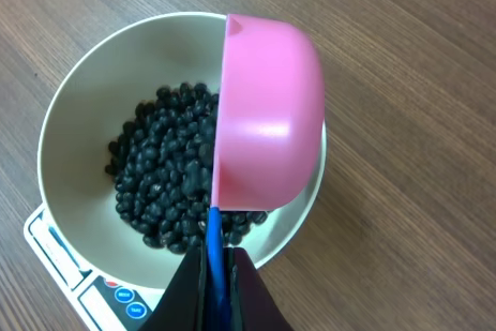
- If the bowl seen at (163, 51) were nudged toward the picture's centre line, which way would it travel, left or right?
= right
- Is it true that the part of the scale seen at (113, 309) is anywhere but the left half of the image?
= no
